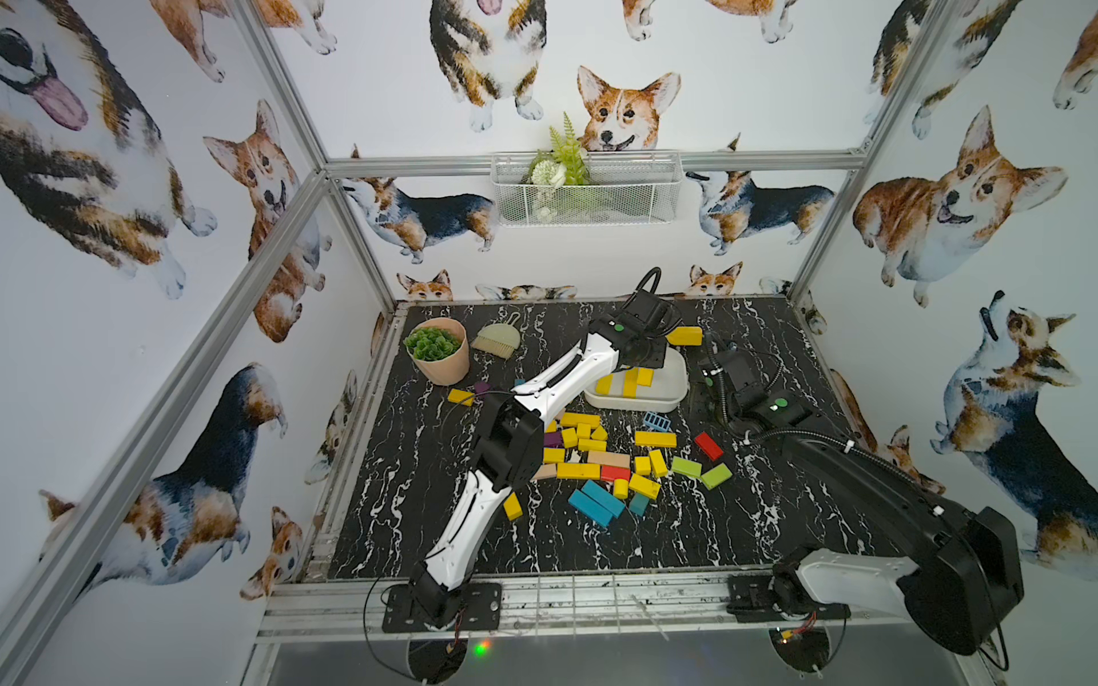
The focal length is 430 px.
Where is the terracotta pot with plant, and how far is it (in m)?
(439, 349), 0.969 m
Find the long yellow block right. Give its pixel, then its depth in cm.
(642, 439), 95.4 cm
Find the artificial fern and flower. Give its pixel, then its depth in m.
(565, 163), 0.834 m
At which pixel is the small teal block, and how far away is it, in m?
(639, 503), 0.870 m
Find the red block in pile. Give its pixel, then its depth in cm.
(610, 473), 90.0 cm
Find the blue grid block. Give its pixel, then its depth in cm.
(658, 423), 97.0 cm
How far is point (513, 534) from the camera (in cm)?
83.5
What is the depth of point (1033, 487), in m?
0.638
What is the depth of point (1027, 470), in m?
0.646
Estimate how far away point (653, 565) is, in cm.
79.8
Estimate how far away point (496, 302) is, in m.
1.270
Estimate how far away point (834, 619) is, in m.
0.733
